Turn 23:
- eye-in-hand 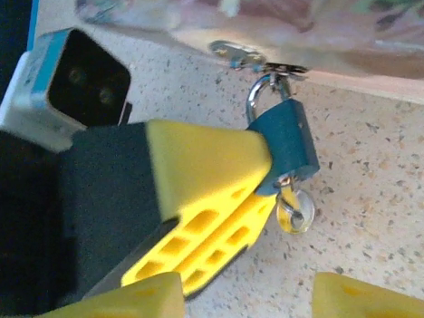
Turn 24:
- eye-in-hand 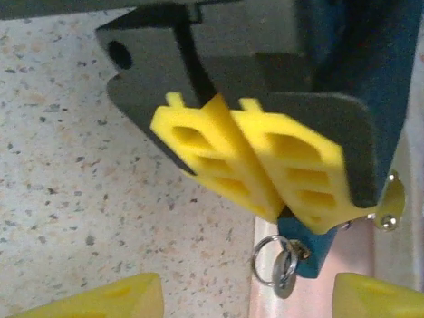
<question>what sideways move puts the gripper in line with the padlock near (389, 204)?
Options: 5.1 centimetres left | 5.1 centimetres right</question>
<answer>5.1 centimetres right</answer>
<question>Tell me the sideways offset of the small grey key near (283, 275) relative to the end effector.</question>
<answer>1.1 centimetres right</answer>
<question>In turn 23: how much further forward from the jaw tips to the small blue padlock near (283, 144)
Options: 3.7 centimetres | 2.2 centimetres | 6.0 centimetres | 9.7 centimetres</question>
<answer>3.7 centimetres</answer>
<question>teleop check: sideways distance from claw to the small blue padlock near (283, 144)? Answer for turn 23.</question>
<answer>1.2 centimetres right</answer>
